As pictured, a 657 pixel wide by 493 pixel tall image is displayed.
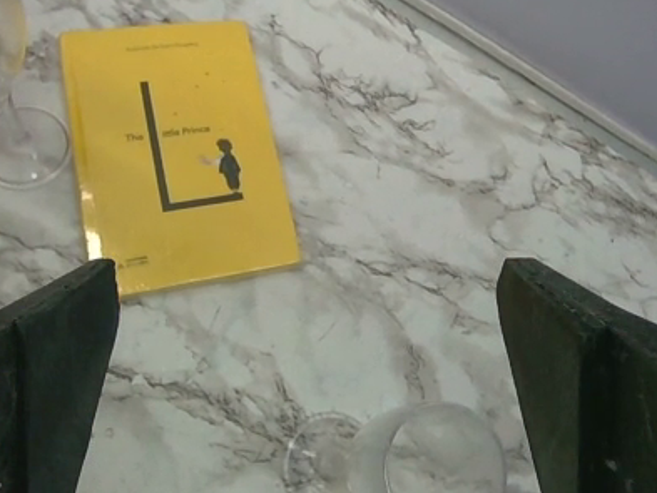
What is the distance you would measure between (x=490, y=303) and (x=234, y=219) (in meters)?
0.215

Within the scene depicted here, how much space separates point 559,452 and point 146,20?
51.7 cm

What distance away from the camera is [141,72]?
0.508 m

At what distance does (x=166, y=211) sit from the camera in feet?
1.577

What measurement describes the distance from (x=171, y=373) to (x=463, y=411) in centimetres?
24.3

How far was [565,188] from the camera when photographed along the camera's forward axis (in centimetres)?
58.7

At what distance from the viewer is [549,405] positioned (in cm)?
11.9

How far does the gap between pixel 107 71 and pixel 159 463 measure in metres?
0.290

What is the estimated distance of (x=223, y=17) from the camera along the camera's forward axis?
1.830 feet

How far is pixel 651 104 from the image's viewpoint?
0.599 m

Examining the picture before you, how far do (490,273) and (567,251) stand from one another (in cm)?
7.9

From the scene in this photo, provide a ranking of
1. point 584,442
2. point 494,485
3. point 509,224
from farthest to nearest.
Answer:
point 509,224 > point 494,485 > point 584,442

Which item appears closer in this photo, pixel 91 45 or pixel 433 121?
pixel 91 45

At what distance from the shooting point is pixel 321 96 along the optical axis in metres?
0.557

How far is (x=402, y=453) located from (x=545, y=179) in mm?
378

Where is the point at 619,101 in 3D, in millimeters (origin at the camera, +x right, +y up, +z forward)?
(279, 139, 614)

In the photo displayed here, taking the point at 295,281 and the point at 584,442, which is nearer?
the point at 584,442

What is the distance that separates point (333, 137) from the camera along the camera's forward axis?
547 millimetres

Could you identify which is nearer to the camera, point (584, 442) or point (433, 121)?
point (584, 442)

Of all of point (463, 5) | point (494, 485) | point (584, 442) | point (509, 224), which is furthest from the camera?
point (463, 5)

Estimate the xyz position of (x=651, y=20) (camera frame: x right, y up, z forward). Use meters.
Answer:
(0.269, 0.188, 0.527)

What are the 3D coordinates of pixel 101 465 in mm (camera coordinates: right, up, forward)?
(-146, -140, 437)

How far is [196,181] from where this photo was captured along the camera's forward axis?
19.37 inches
